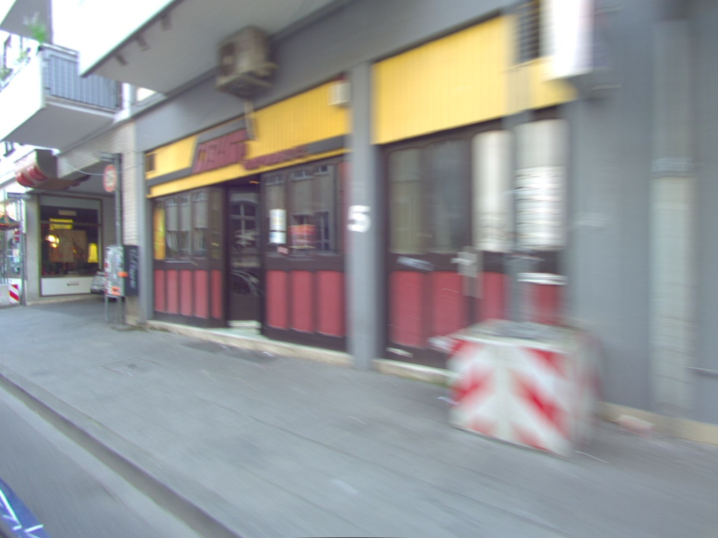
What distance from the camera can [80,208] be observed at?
16533 millimetres

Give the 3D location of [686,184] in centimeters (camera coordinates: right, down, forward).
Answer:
(233, -58, 322)

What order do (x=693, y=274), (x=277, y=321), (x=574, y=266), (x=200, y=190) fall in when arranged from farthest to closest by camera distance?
(x=200, y=190), (x=277, y=321), (x=574, y=266), (x=693, y=274)

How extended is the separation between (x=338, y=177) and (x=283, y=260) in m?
1.54

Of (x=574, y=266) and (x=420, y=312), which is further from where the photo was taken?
(x=420, y=312)

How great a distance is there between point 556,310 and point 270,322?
503 cm

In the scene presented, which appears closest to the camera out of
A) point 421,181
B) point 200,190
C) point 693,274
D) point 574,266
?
point 693,274

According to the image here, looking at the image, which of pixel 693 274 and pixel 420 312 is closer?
pixel 693 274

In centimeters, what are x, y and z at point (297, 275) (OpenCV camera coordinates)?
(-86, 9, 629)

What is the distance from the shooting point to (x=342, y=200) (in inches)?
226

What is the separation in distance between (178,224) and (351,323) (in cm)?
599

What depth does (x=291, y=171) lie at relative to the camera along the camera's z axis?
639 cm

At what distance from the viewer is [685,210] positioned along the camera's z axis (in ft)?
10.5

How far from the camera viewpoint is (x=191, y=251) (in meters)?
8.13

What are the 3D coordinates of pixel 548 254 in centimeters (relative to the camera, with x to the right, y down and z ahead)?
(159, -12, 379)

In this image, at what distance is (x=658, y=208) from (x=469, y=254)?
5.49ft

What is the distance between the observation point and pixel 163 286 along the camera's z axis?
352 inches

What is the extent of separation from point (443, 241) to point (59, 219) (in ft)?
51.2

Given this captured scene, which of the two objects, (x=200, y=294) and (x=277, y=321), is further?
(x=200, y=294)

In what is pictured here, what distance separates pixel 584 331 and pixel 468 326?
50.0 inches

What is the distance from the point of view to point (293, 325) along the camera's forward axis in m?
6.35

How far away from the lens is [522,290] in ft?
13.9

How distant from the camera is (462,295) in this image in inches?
184
